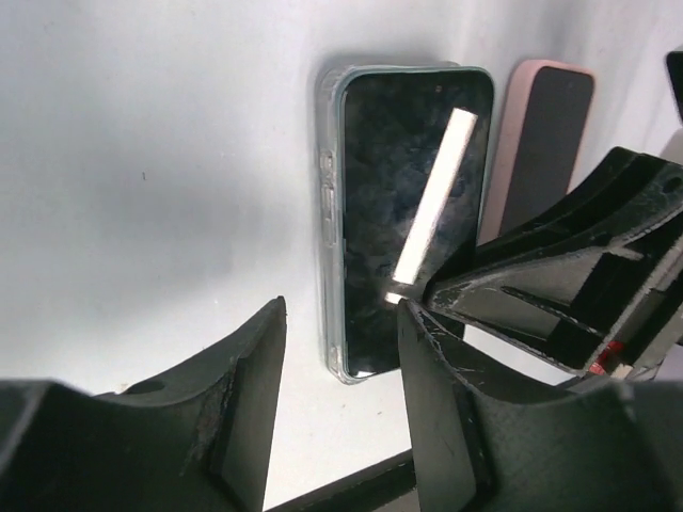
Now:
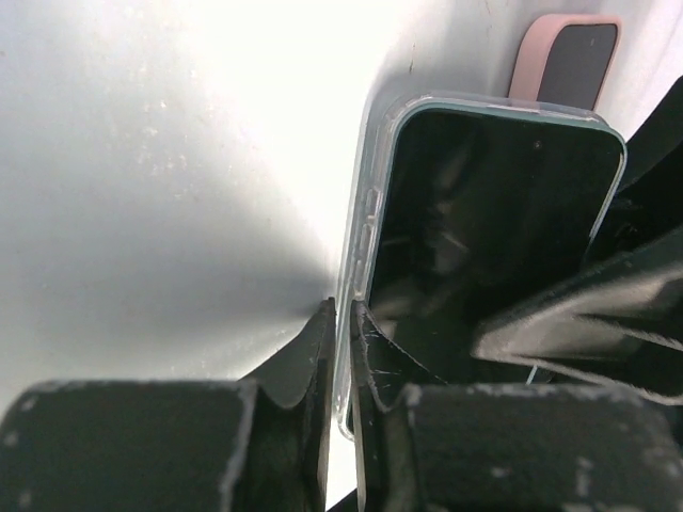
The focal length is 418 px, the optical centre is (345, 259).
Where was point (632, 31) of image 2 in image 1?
[614, 93]
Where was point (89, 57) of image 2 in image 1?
[231, 22]
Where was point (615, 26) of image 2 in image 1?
[590, 77]
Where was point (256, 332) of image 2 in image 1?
[295, 248]
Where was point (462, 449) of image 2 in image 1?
on the gripper
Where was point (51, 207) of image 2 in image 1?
[192, 104]
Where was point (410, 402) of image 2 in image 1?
on the gripper
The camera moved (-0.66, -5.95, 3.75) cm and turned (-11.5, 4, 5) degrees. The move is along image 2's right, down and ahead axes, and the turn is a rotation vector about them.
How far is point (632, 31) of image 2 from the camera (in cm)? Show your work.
Match in image 1: (614, 93)
Lens distortion: small
With the camera's turn undone = (614, 93) rotated by (11.5, -4, -5) degrees = (582, -28)
Shift in y = -28 - 31 = -59 px
Pixels from centre = -28 - 259 = -287 px
Depth = (focal length * move down - pixels from centre * move ahead) / shift = (418 * (-5.95) - (-287) * 3.75) / (-59) = (-2487.1 - (-1076.25)) / (-59) = -1410.85 / (-59) = 23.9 cm
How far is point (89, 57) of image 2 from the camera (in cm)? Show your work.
Match in image 1: (231, 22)
Lens distortion: small
With the camera's turn undone = (231, 22) rotated by (11.5, -4, -5) degrees = (150, -98)
Shift in y = -98 - 57 = -155 px
Pixels from centre = -98 - 259 = -357 px
Depth = (focal length * move down - pixels from centre * move ahead) / shift = (418 * (-5.95) - (-357) * 3.75) / (-155) = (-2487.1 - (-1338.75)) / (-155) = -1148.35 / (-155) = 7.4 cm
